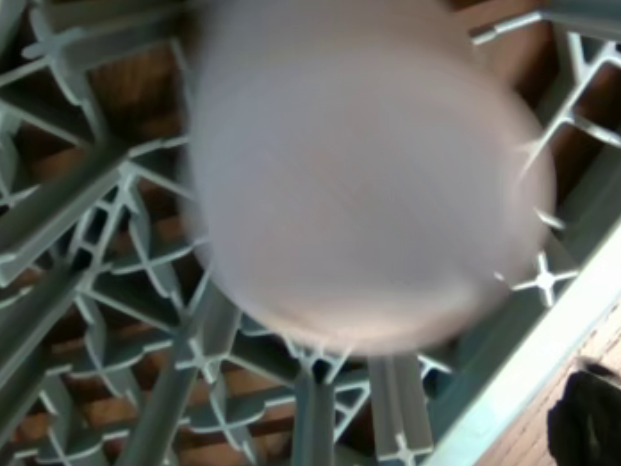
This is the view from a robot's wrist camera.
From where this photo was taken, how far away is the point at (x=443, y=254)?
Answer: Roughly 11.7 cm.
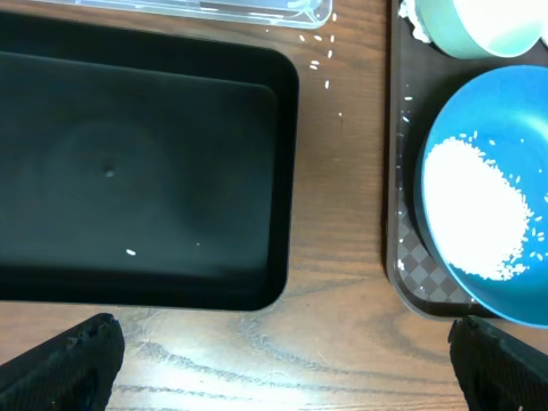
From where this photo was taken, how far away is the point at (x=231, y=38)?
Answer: Roughly 30.4 cm.
